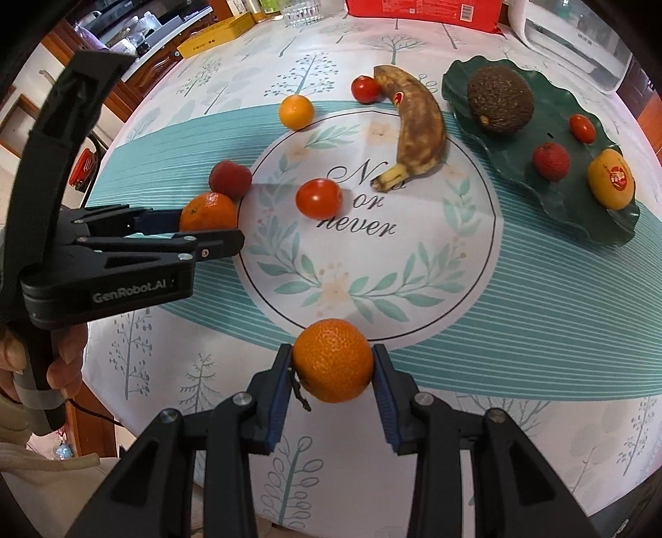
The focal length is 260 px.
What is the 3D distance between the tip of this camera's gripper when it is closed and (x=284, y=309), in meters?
0.05

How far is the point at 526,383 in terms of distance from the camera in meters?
0.12

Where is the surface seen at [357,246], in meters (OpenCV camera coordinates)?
(0.017, -0.024, 0.161)

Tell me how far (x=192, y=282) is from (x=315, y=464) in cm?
13.4

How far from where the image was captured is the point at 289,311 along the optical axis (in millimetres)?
160

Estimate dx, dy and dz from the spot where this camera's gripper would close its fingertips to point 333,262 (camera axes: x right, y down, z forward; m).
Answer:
(0.000, -0.050, 0.033)

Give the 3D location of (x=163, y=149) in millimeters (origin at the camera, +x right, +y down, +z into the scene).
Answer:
(-221, -177, 241)

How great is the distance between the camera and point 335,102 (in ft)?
0.65

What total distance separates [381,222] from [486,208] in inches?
3.14

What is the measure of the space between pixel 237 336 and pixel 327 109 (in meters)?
0.21

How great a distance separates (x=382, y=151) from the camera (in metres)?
0.17

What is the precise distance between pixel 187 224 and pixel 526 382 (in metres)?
0.25

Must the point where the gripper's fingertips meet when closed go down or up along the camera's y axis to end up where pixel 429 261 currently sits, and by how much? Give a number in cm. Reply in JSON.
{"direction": "up", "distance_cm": 5.1}

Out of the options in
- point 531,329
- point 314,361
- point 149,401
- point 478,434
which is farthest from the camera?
point 149,401

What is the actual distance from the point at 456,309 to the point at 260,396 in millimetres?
121

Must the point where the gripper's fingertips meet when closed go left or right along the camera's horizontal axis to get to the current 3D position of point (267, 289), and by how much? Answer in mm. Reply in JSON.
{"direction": "left", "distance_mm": 45}

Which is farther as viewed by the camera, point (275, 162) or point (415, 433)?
point (275, 162)

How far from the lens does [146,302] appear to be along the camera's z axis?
8.5cm

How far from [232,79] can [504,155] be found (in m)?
0.35

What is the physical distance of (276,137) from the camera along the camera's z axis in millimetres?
199

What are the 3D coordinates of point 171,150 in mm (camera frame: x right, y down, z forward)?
(-200, -166, 235)

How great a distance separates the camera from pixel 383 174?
157 millimetres

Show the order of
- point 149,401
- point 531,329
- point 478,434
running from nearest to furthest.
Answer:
point 478,434, point 531,329, point 149,401

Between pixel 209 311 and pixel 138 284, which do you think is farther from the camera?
pixel 209 311

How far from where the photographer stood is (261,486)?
135mm

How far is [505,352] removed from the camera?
0.421ft

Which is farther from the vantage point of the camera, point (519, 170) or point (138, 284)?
point (519, 170)
